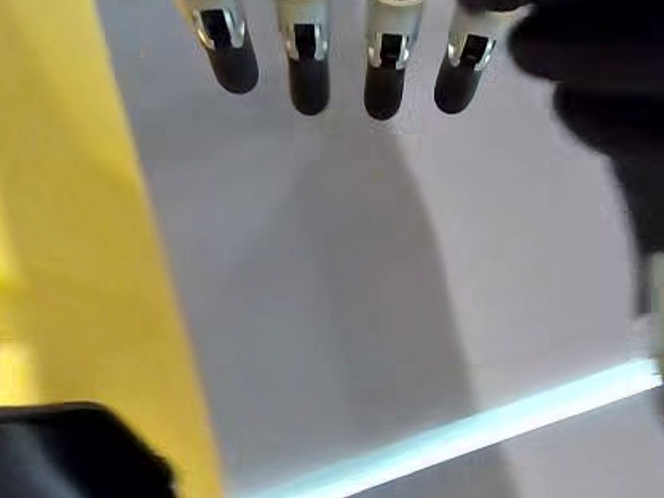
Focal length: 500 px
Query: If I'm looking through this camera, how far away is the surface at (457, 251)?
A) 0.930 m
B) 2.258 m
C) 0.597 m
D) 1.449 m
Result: C
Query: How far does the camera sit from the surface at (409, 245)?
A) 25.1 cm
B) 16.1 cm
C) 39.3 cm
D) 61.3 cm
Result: D
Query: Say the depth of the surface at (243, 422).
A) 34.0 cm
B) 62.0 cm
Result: B
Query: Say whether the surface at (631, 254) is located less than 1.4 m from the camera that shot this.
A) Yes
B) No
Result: A
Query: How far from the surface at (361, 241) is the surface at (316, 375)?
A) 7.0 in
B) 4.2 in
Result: A
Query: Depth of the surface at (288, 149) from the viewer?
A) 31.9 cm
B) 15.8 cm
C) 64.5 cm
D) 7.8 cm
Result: C
